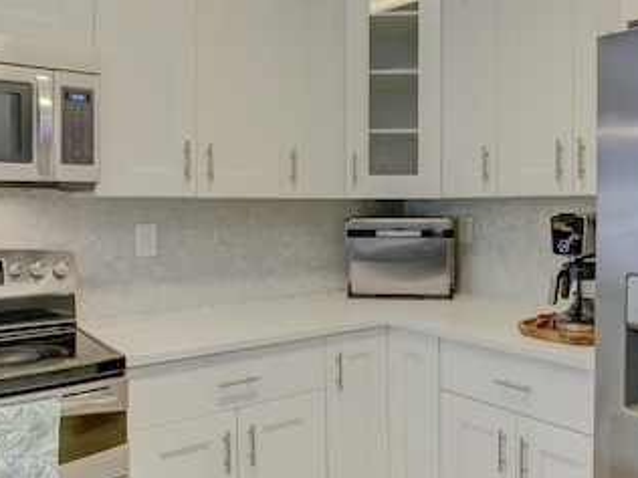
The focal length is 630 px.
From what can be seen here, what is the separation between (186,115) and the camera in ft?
7.20

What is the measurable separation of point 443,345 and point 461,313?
25 cm

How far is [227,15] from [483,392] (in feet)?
5.09

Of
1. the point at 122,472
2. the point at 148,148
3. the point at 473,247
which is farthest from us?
the point at 473,247

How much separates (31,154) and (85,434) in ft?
2.55

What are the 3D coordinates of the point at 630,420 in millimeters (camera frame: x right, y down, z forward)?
(705, 410, 1363)

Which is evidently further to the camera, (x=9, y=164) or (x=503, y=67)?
(x=503, y=67)

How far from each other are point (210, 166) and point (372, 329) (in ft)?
2.65

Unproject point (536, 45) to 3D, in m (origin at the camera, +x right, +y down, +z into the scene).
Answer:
(0.76, -0.68, 2.08)

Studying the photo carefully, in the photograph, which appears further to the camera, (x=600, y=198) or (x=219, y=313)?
(x=219, y=313)

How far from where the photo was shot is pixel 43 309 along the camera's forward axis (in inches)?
84.6

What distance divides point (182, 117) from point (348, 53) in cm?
75

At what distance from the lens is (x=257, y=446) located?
6.81 feet

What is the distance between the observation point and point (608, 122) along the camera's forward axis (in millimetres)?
1366

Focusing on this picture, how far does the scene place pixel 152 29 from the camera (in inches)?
83.0

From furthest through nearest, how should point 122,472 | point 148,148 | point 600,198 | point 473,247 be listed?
1. point 473,247
2. point 148,148
3. point 122,472
4. point 600,198

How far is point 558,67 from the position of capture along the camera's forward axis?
2015 millimetres

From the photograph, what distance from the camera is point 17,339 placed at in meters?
2.05

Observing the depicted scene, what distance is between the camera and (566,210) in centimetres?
234

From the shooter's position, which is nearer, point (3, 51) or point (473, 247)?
point (3, 51)

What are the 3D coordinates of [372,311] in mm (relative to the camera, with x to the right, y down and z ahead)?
(213, 273, 2413)

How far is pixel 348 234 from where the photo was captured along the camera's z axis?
2709 mm

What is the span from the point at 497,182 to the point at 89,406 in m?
1.48
